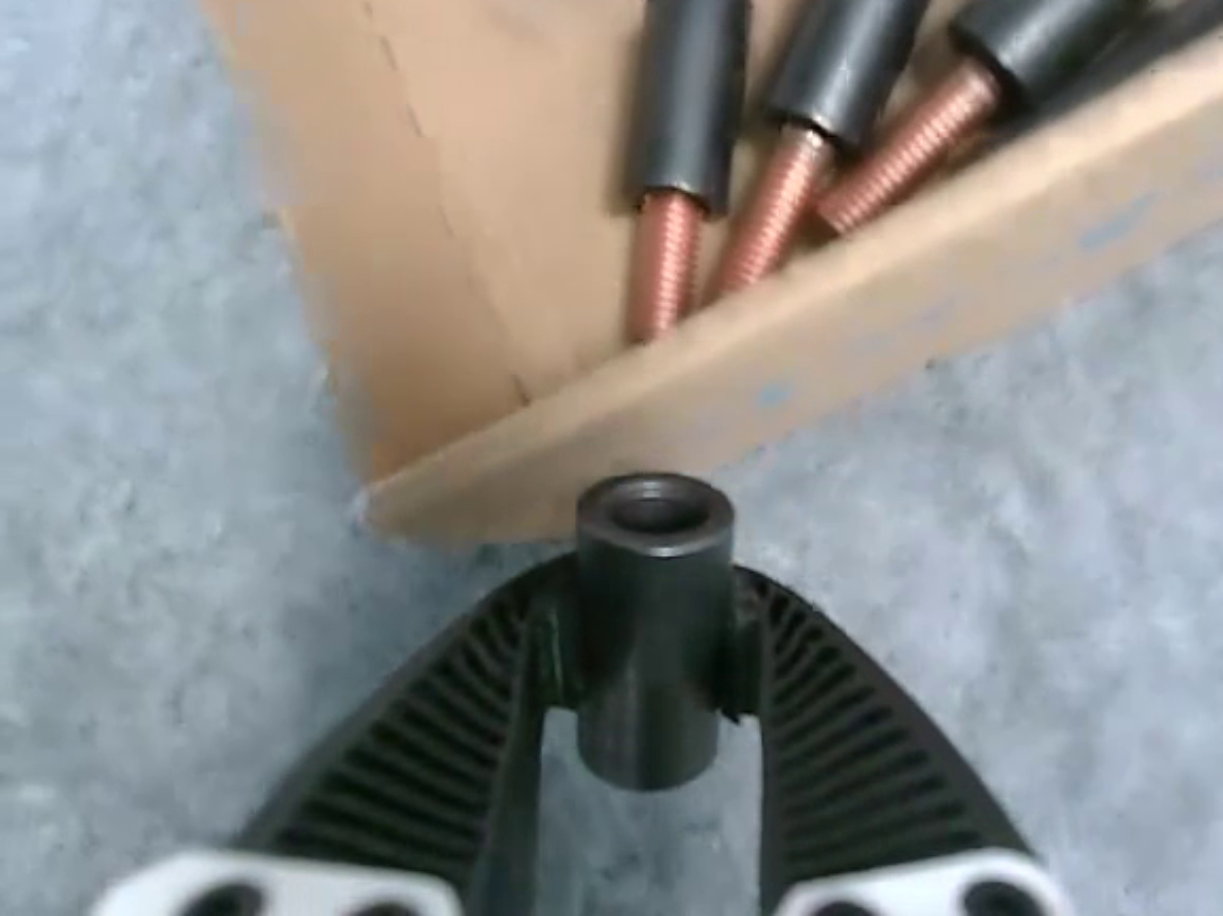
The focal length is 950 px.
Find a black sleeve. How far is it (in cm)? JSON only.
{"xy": [646, 620], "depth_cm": 10.8}
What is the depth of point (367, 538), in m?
0.173
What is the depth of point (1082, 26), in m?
0.131
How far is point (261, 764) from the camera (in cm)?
17.3
